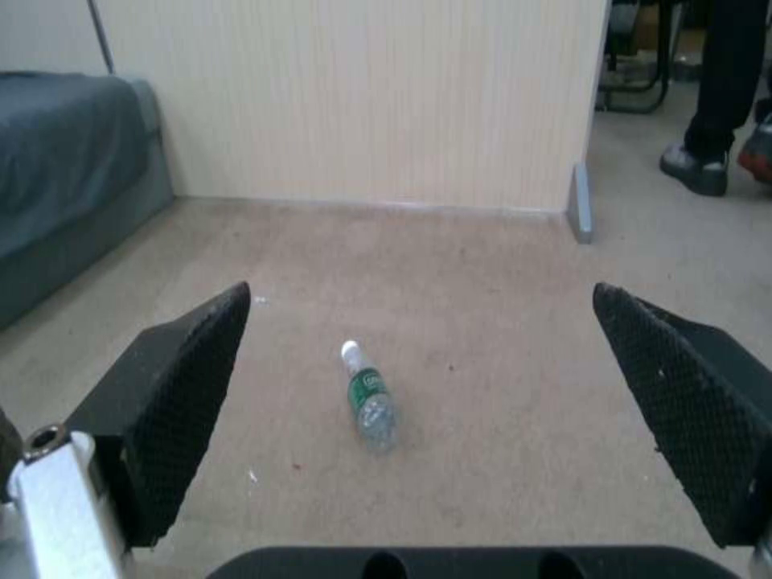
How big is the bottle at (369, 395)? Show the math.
True size ≈ 17.6 cm
Endpoints: (351, 340), (387, 450)
Size in pixels = √((387 - 351)² + (450 - 340)²) = 116 px
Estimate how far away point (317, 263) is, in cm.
93.8
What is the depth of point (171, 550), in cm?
46.3
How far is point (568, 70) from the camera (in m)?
0.938
